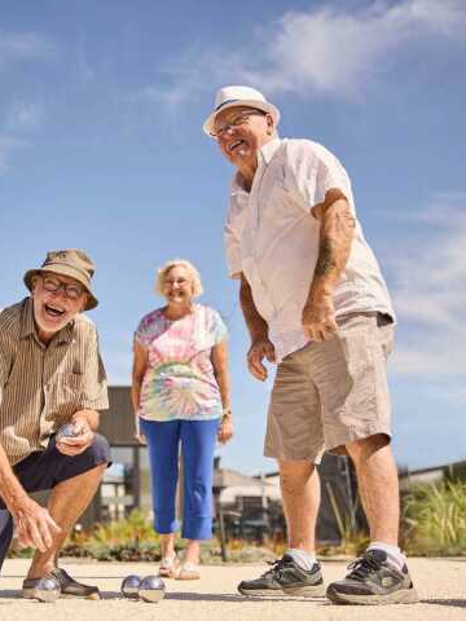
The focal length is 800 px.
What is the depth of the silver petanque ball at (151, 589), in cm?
279.9
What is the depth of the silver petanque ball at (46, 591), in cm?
282.2
